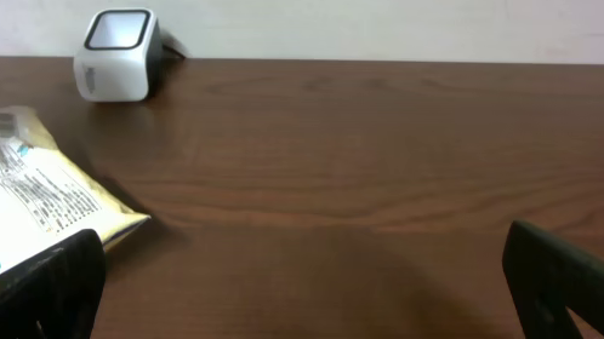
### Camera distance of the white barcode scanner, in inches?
18.4

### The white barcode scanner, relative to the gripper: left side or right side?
left

